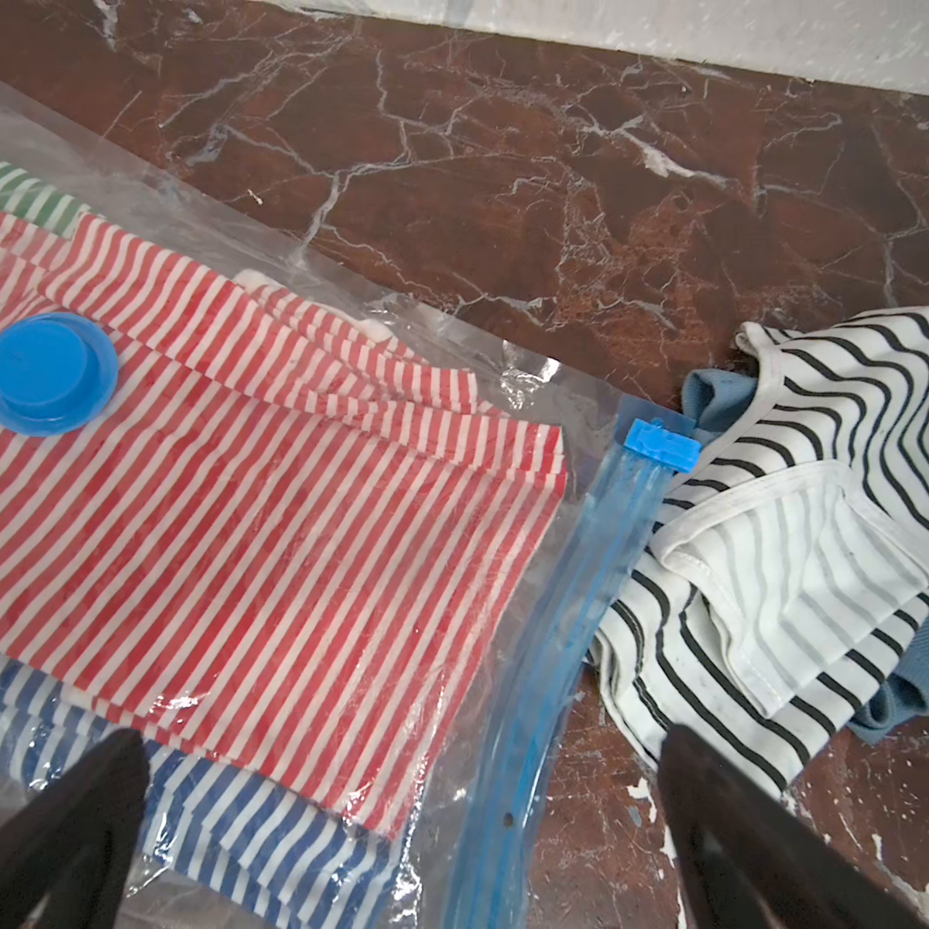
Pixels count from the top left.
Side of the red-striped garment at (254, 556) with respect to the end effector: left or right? Left
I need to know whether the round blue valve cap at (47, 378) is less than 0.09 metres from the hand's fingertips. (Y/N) N
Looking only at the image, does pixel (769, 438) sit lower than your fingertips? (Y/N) N
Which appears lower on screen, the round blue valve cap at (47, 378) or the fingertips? The fingertips
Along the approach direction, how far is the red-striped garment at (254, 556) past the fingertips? 121 millimetres
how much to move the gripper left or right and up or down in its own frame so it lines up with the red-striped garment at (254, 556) Left: 62 millimetres and down: 48 millimetres
